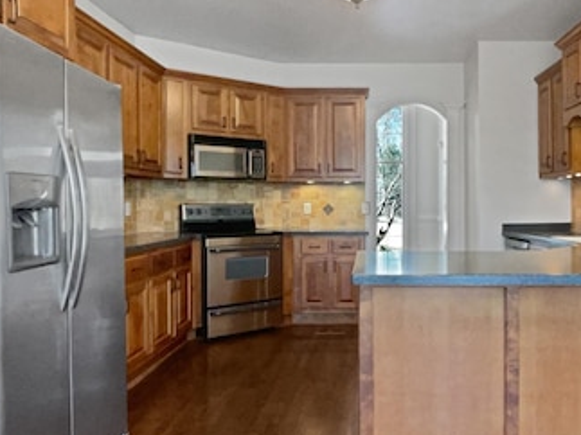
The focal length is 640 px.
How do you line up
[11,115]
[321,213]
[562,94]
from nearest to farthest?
1. [11,115]
2. [562,94]
3. [321,213]

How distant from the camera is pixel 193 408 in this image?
11.3 ft

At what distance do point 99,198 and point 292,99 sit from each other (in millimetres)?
3891

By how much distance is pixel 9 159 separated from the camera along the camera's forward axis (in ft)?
6.42

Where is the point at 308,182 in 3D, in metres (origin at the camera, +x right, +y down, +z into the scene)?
(0.19, -0.34, 6.39)

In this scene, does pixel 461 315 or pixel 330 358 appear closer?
pixel 461 315

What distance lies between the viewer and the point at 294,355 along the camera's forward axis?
4707 millimetres

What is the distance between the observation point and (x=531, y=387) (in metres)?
2.24

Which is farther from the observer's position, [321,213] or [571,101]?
[321,213]

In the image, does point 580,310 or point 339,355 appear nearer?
point 580,310

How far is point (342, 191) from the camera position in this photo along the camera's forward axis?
6.49 metres

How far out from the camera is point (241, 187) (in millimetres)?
6372

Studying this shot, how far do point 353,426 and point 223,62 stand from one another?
13.4ft

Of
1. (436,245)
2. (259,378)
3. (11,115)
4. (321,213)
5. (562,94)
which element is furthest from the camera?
(436,245)

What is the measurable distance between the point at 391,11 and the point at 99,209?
311cm

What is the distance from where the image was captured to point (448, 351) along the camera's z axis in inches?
89.3

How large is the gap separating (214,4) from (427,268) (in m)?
3.27

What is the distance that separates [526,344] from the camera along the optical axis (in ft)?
7.35

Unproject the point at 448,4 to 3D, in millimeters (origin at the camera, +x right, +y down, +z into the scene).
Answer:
(1162, -1543, 4699)

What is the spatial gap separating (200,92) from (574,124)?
123 inches

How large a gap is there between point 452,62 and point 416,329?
4795 mm

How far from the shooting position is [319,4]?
471cm

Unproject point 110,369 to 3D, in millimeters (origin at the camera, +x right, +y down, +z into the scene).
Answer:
(-746, 640, 2705)
